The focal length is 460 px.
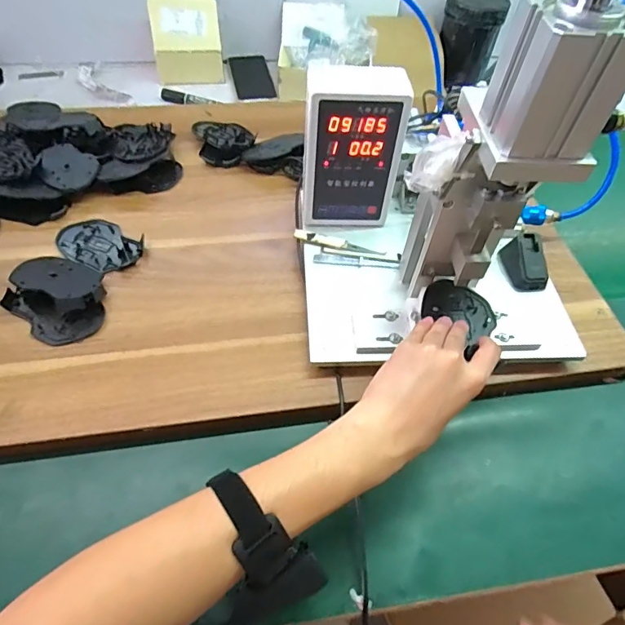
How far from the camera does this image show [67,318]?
20.20 inches

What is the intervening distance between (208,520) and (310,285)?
29.9 centimetres

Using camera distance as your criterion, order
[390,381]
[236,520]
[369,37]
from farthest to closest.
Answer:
[369,37]
[390,381]
[236,520]

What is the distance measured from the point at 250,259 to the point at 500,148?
35.9 cm

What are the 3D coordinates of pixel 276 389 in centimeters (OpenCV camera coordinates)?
(-3.9, 8.2, 48.7)

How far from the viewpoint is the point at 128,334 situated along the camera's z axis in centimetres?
52.0

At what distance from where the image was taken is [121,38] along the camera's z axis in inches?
37.32

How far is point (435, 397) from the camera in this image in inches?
14.25

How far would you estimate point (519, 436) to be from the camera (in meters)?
0.492

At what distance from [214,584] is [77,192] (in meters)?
0.539

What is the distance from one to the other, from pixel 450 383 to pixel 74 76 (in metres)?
0.902

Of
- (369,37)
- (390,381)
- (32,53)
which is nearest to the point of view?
(390,381)

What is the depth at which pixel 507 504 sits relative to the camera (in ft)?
1.496

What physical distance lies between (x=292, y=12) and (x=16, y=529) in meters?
0.899

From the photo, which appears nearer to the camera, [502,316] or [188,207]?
[502,316]

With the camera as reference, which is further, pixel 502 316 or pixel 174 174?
pixel 174 174

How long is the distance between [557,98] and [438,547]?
1.253 feet

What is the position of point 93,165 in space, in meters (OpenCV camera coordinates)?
(-0.309, -0.208, 0.648)

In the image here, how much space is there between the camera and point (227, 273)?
0.586 m

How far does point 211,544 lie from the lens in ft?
0.980

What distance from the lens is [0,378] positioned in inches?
18.63

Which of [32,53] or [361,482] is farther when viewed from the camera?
[32,53]

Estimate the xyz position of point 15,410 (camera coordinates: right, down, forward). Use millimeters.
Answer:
(-295, 98, 456)
